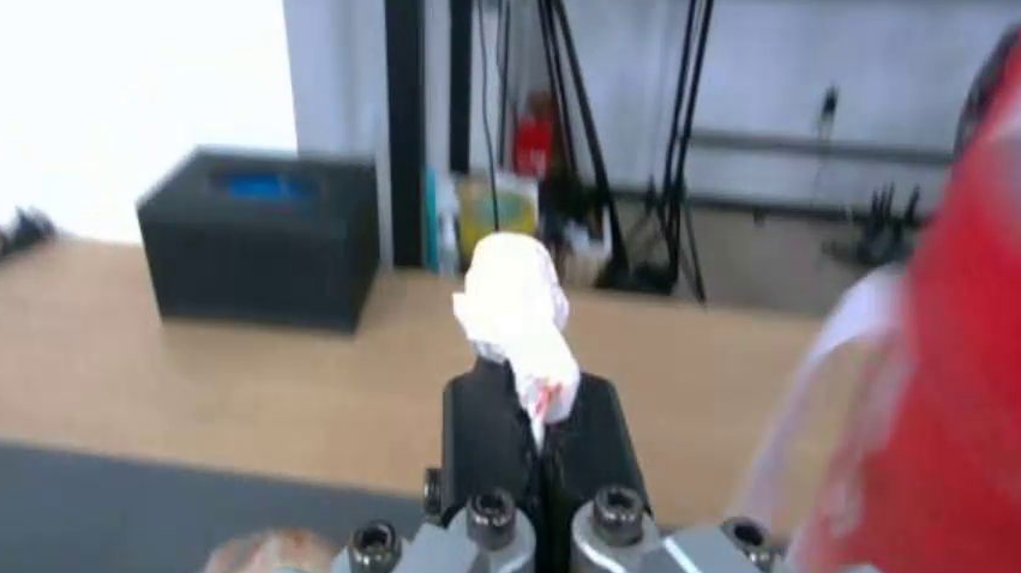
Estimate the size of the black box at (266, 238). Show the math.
Physical size ≈ 22.6 cm
Opposite edges: (141, 229), (378, 247)
Apparent size = √((378 − 141)² + (247 − 229)²) = 238 px
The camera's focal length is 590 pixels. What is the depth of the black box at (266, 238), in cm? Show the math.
Distance from the camera = focal length × physical size / apparent size = 590 × 22.6 / 238 = 56.0 cm
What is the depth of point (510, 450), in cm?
11.1
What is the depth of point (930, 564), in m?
0.107
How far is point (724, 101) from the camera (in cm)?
264.8
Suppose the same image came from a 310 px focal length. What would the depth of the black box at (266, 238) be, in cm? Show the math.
Distance from the camera = focal length × physical size / apparent size = 310 × 22.6 / 238 = 29.4 cm
